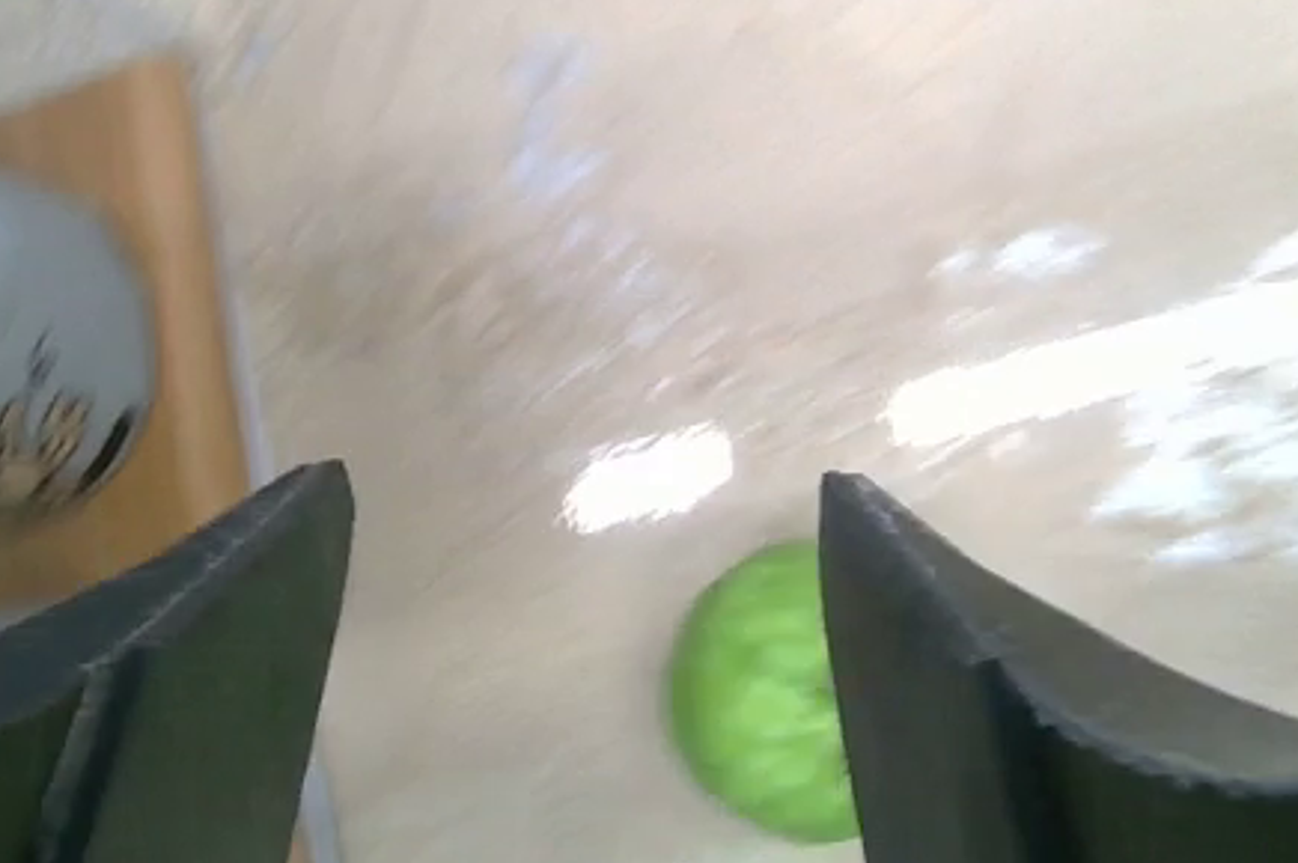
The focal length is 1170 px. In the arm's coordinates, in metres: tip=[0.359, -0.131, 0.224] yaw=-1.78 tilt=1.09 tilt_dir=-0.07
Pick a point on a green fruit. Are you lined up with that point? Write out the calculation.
Green fruit: at (754, 697)
Where the gripper would land if it went straight down: (768, 536)
Error right in the picture ~ 0.000 m
Error up in the picture ~ -0.039 m
Picture right, in the arm's axes = (cos(yaw), sin(yaw)) = (cos(-1.78), sin(-1.78)) = (-0.208, -0.978)
Picture up, in the arm's axes = (-sin(yaw), cos(yaw)) = (0.978, -0.208)
Move = error right * picture right + error up * picture up = 0.000 * (-0.208, -0.978) + (-0.039) * (0.978, -0.208) = (-0.038, 0.008) m
Target = tip + move = (0.359, -0.131) + (-0.038, 0.008) = (0.321, -0.123) m
Distance to move = sqrt((-0.038)**2 + 0.008**2) = 0.039 m
Lined up (within 0.02 m)? 0.039 >= 0.02, so no
